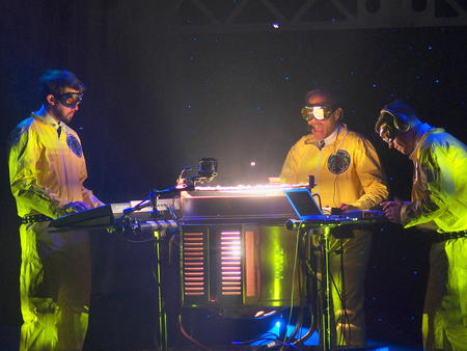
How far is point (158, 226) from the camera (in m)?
19.975
